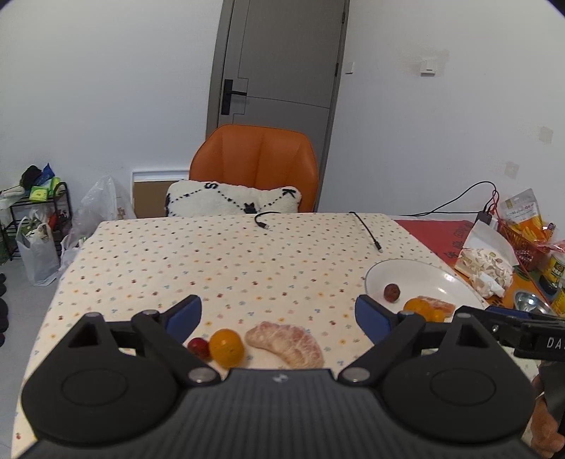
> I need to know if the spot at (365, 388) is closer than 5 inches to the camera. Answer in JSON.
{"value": true}
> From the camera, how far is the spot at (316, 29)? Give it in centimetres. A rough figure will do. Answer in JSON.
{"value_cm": 140}
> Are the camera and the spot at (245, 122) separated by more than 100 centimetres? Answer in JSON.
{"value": true}
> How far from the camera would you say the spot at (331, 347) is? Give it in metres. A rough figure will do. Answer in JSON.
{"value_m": 0.28}
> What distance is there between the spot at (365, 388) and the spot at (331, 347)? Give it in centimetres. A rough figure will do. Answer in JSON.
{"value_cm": 25}
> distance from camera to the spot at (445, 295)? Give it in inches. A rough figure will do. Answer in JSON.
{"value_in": 14}
